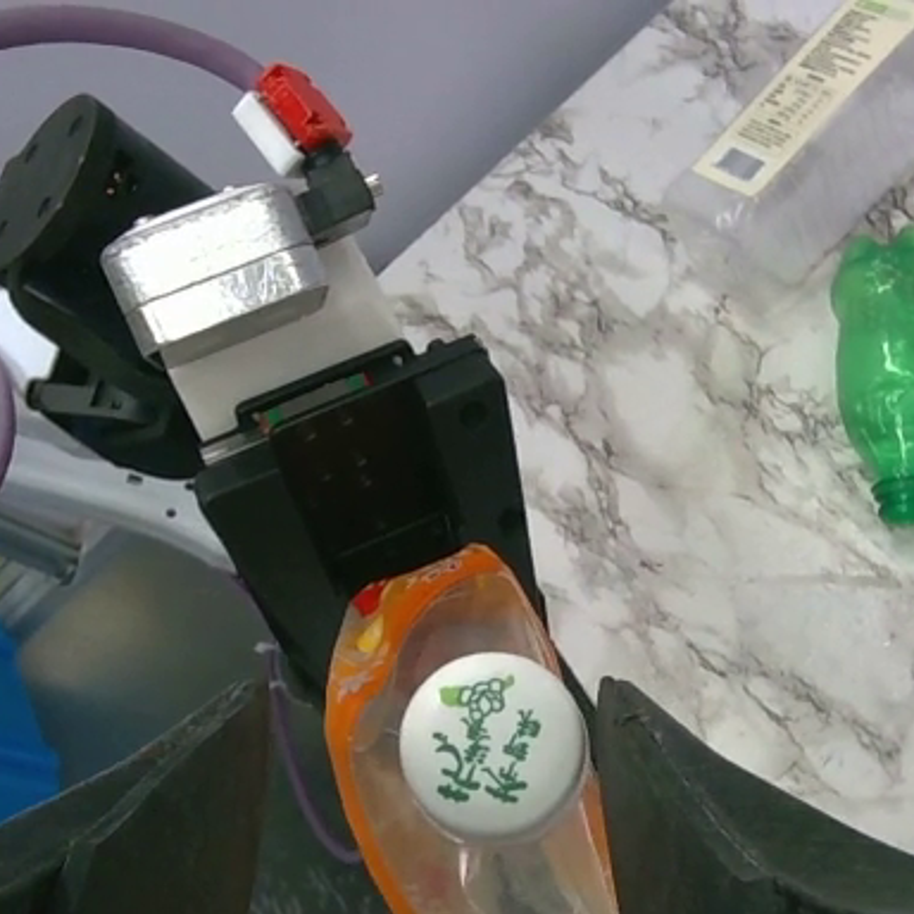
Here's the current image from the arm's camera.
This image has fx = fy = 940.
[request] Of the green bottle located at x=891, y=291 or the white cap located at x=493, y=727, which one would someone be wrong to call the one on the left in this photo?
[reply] The green bottle.
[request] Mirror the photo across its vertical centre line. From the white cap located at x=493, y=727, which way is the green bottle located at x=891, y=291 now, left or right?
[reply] Left.
